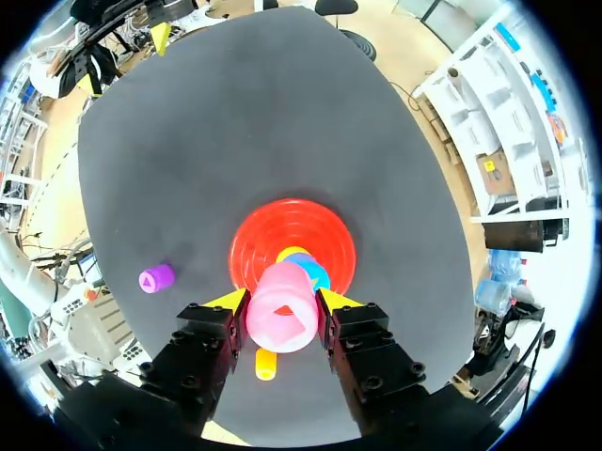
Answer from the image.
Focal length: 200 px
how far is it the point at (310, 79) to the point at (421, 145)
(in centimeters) 23.4 cm
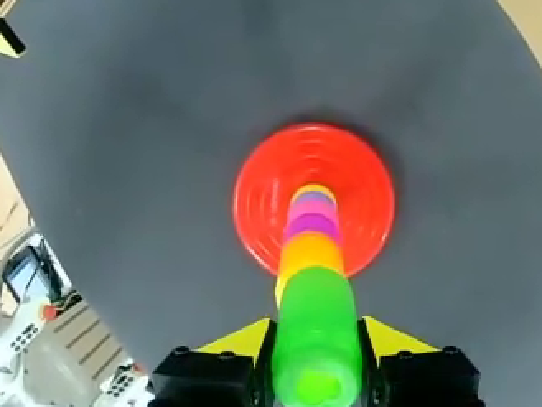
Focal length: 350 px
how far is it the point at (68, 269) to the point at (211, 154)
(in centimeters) 27.9 cm
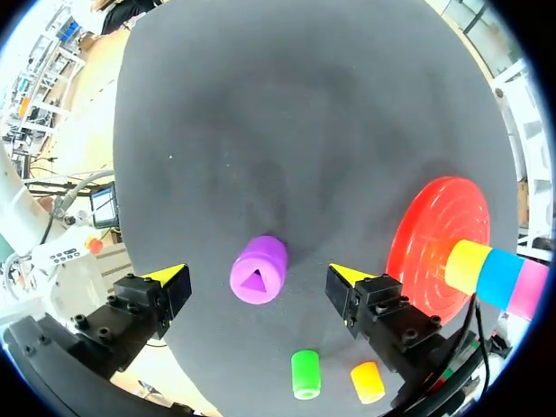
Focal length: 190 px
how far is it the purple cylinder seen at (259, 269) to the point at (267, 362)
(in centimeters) 14.6 cm
